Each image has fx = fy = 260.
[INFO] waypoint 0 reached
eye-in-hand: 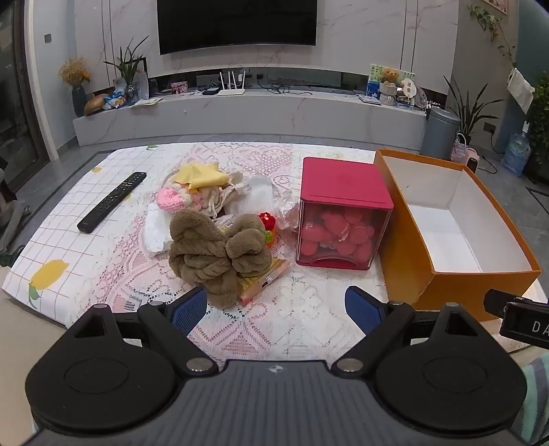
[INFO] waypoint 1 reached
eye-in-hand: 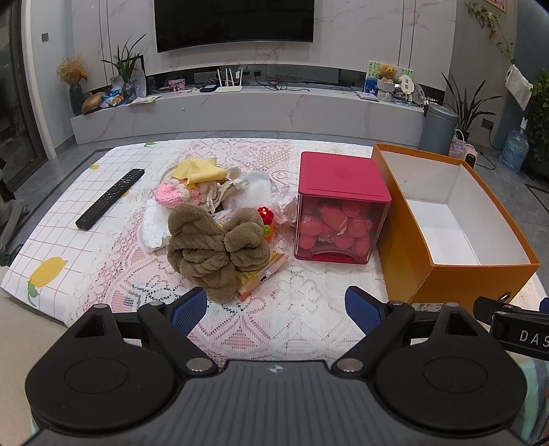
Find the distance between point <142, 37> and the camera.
142.8 cm

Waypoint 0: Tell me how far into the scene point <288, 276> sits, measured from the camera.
36.6 cm

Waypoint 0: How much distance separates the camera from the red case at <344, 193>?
32.5 cm

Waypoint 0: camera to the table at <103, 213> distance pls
46.5 cm

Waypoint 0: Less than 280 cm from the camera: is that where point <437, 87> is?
yep

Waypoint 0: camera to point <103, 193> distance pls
53.7 cm

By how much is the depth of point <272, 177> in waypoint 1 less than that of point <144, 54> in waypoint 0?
99.9 cm

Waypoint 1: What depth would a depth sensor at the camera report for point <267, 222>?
38.5 cm

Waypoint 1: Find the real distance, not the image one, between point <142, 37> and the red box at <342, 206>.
225.0 cm

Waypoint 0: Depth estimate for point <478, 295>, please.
23.5 cm

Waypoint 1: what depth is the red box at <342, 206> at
32.3 cm

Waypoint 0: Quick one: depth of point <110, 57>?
152.5 cm

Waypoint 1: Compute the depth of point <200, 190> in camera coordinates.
39.9 cm

